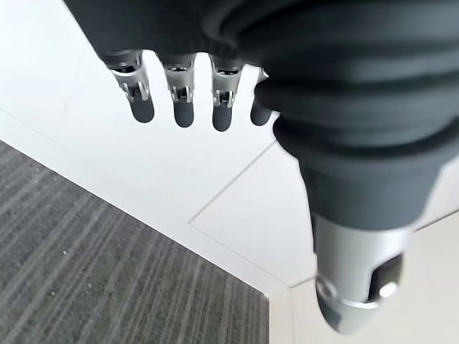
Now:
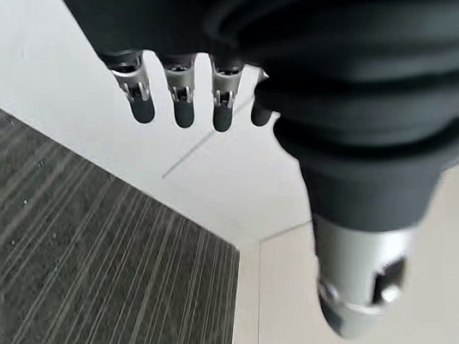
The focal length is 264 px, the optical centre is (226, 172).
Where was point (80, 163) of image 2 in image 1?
[113, 212]
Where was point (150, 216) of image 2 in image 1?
[177, 263]
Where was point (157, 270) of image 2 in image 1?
[186, 321]
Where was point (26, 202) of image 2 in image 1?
[65, 252]
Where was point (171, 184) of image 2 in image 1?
[197, 229]
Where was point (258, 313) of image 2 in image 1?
out of view
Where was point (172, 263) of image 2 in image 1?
[201, 313]
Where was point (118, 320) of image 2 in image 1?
out of view
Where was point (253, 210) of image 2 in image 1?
[280, 255]
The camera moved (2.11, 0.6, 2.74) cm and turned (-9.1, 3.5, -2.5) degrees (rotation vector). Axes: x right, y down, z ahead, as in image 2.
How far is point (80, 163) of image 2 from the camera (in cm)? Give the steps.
Same point in image 1: (113, 212)
Lens distortion: small
Without the rotation = (113, 212) rotated by (9.1, -3.5, 2.5) degrees = (94, 165)
Parallax in x = 94 − 80 = 14 px
Pixels from centre = 94 − 226 = -132 px
Depth = (focal length × move right − pixels from centre × move ahead) / parallax = (264 × 2.11 − (-132) × 2.74) / 14 = (557.04 − (-361.68)) / 14 = 918.72 / 14 = 65.6 cm
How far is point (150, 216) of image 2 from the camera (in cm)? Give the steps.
Same point in image 1: (177, 263)
Lens distortion: small
Without the rotation = (177, 263) rotated by (9.1, -3.5, 2.5) degrees = (159, 217)
Parallax in x = 159 − 150 = 9 px, too small to triangulate
Estimated depth ≈ 71.3 cm
